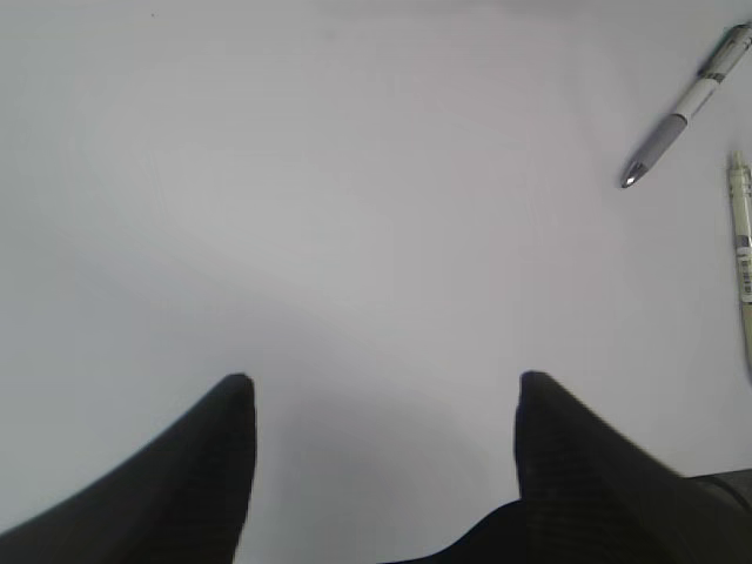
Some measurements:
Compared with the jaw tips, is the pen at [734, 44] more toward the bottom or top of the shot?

top

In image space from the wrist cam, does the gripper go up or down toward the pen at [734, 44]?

up

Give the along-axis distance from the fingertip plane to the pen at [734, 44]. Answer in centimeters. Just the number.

27.1

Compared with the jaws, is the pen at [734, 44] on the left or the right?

right

